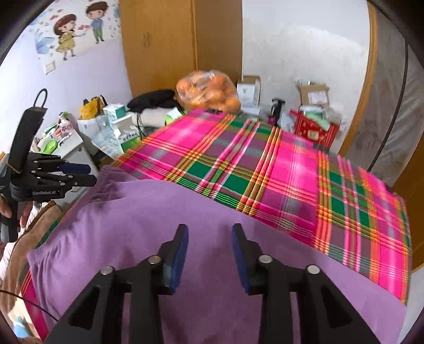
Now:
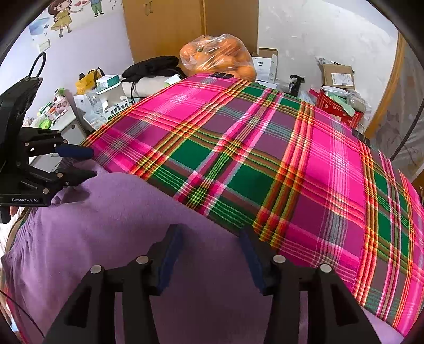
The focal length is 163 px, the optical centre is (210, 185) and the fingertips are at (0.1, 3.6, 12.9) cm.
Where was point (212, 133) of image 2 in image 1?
[211, 157]
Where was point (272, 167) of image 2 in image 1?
[248, 174]
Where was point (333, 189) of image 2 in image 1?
[290, 184]
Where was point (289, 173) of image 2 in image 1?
[259, 177]
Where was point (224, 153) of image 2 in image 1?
[219, 168]
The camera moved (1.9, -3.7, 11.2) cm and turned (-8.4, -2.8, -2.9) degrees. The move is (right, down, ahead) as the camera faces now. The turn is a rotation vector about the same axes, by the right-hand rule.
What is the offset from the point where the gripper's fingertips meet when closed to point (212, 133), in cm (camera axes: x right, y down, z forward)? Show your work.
Same point in image 1: (211, 157)
Lens distortion: small
With the camera's turn undone = (211, 157) rotated by (8.4, 2.8, 2.9) degrees = (221, 132)
Disparity in x = 221 - 212 = 9 px, too small to triangulate
Depth by eye ~ 19.6 cm
Right of the camera ~ 0.3 cm
Down from the camera ~ -6.5 cm
From the fingertips = (right, down, depth) - fingertips = (0.3, -6.5, 19.6) - (0.1, 3.6, 12.9) = (0.2, -10.1, 6.7) cm
Would the fingertips close on that exact spot? no
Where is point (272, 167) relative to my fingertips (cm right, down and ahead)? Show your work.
Same point in image 1: (248, 174)
Lens distortion: small
With the camera's turn undone = (248, 174) rotated by (8.4, 2.8, 2.9) degrees = (259, 152)
Disparity in y = 152 - 167 = -15 px
Pixels from centre = 152 - 185 = -33 px
Depth = (focal length * move down - pixels from centre * move ahead) / disparity = (163 * (-3.7) - (-33) * 11.2) / (-15) = (-603.1 - (-369.6)) / (-15) = -233.5 / (-15) = 15.6 cm
Right of the camera ~ 6.2 cm
Down from the camera ~ -1.8 cm
From the fingertips = (right, down, depth) - fingertips = (6.2, -1.8, 15.6) - (0.1, 3.6, 12.9) = (6.1, -5.4, 2.7) cm
Would the fingertips close on that exact spot? no
